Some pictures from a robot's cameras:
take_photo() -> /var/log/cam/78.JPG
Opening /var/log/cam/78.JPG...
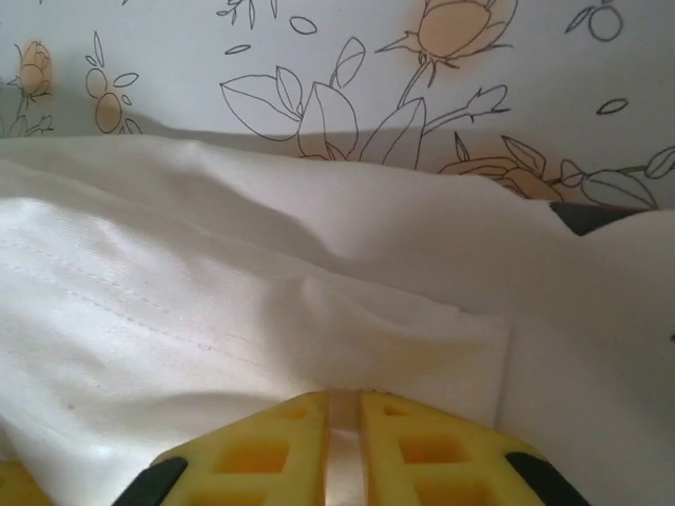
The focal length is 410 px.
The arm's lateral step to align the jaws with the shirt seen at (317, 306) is 0.6 centimetres to the left.
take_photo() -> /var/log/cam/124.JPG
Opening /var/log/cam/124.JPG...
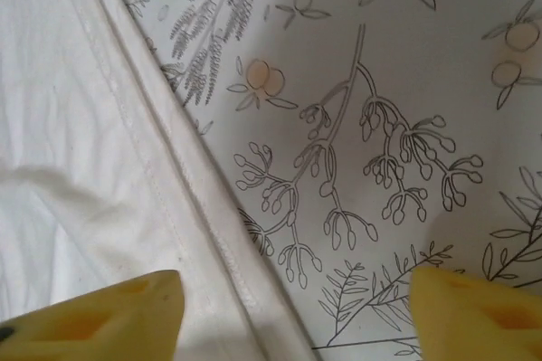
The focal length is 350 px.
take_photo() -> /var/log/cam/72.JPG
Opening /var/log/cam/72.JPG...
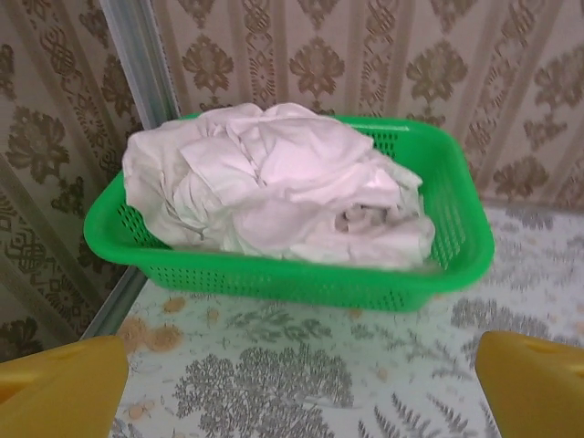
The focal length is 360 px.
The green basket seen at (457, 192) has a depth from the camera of 35.7 centimetres.
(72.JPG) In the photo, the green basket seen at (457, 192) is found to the right of the gripper.
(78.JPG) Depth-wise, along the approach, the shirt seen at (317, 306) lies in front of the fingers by 1.0 centimetres.
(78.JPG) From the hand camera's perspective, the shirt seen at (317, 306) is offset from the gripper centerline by 2.1 centimetres up.
